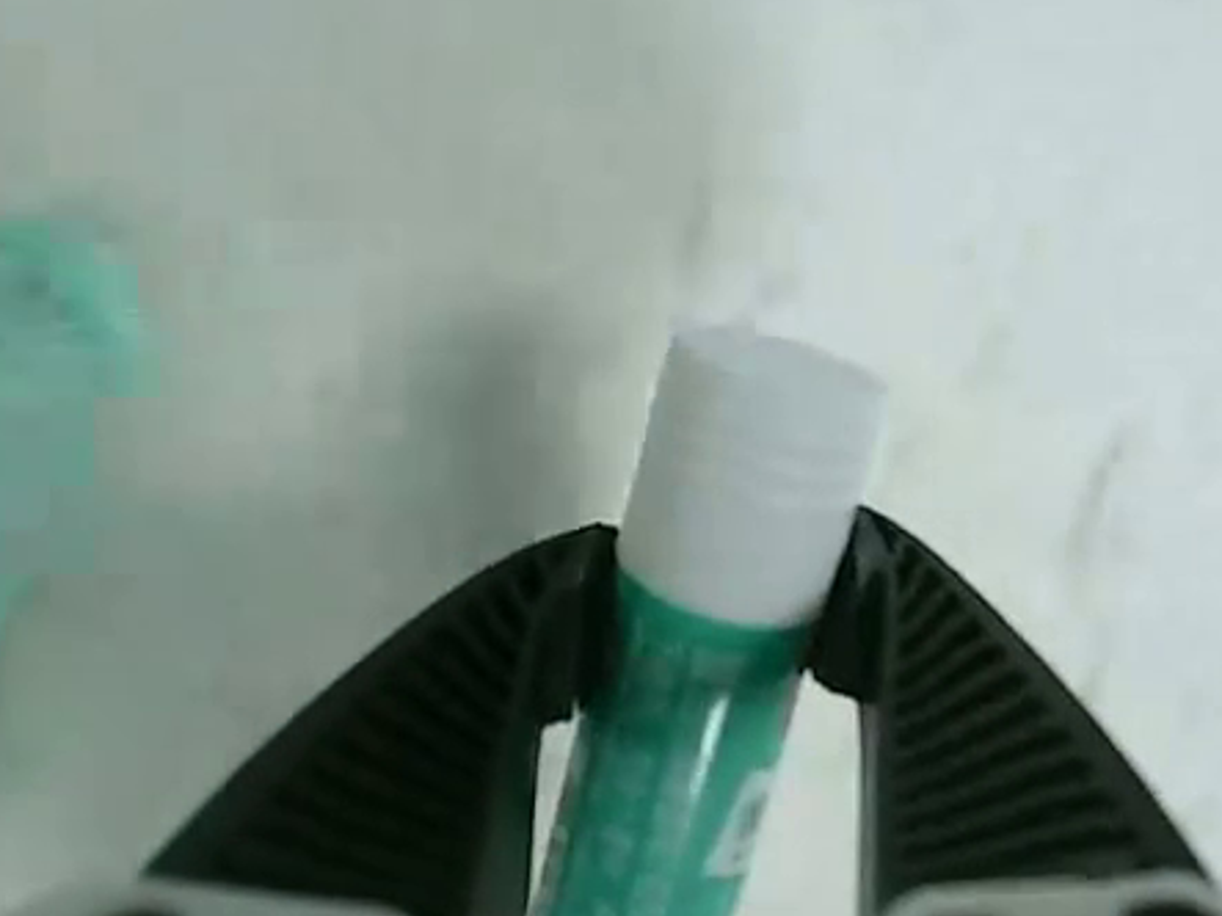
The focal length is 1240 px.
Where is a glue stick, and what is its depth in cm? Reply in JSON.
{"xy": [757, 437], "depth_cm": 12.0}
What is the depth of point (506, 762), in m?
0.10
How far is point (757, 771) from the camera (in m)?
0.13
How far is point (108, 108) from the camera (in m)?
0.15
